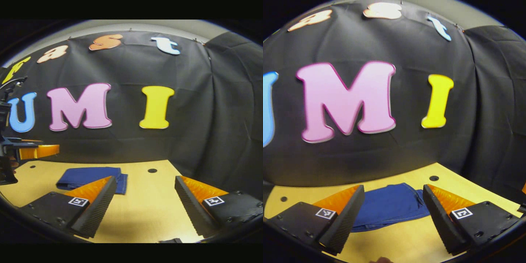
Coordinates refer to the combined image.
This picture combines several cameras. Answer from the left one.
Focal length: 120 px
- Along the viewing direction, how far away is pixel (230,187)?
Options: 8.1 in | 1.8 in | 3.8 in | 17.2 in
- 17.2 in
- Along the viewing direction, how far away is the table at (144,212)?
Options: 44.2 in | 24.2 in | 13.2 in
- 13.2 in
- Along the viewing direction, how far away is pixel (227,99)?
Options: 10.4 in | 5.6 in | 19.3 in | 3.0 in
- 19.3 in
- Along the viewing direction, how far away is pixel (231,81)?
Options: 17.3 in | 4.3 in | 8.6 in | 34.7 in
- 17.3 in
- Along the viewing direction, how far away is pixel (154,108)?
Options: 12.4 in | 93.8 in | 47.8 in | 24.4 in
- 24.4 in
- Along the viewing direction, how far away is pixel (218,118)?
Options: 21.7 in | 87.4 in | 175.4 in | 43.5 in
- 21.7 in
